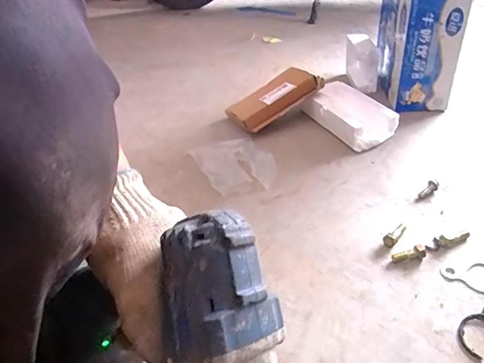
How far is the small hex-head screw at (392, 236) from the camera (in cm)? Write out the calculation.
Endpoints: (403, 224), (384, 246)
Real size ≈ 4.3 cm
Apparent size = √((403 − 384)² + (246 − 224)²) = 29 px
Focal length ≈ 410 px
Depth = focal length × real size / apparent size = 410 × 4.3 / 29 = 60.8 cm
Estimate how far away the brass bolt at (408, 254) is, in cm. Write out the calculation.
Endpoints: (390, 256), (426, 250)
Real size ≈ 5.1 cm
Apparent size = √((426 − 390)² + (256 − 250)²) = 36 px
Depth = focal length × real size / apparent size = 410 × 5.1 / 36 = 58.1 cm
